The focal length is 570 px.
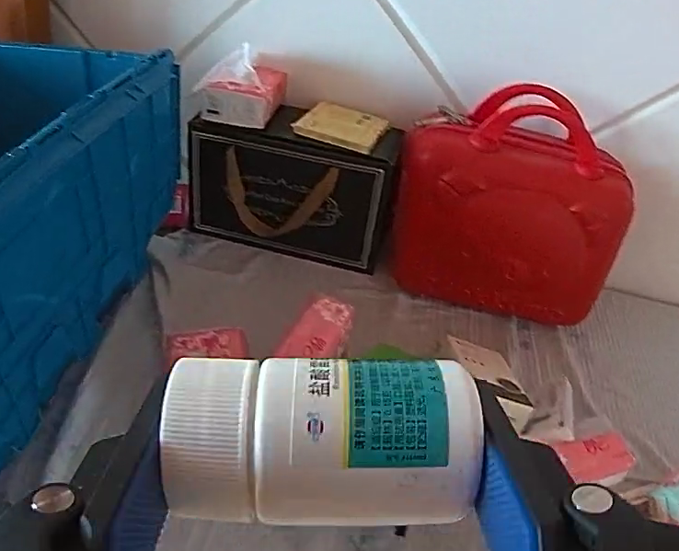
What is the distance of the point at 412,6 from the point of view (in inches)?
26.55

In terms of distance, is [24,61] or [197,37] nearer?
[24,61]

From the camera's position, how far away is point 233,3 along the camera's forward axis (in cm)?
72.0

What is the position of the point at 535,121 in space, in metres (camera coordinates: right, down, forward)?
(0.264, -0.202, 0.703)

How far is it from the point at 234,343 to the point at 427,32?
0.466 m

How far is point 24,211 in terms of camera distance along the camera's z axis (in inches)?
14.89

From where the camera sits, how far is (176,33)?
30.07 inches

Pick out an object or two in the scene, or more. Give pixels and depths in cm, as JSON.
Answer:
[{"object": "white bottle", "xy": [317, 441], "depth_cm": 9.3}]

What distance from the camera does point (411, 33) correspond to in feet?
2.292

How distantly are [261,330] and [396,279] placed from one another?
19.7 cm

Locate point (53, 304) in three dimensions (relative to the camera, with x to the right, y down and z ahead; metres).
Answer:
(-0.245, 0.027, 0.441)

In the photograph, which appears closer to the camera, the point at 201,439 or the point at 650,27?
the point at 201,439

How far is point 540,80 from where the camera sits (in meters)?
0.695

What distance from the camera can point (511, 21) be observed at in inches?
25.82

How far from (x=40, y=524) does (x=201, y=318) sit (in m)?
0.638

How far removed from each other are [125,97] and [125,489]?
50.2 centimetres

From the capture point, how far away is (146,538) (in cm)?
8.3

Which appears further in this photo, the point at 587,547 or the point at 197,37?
the point at 197,37
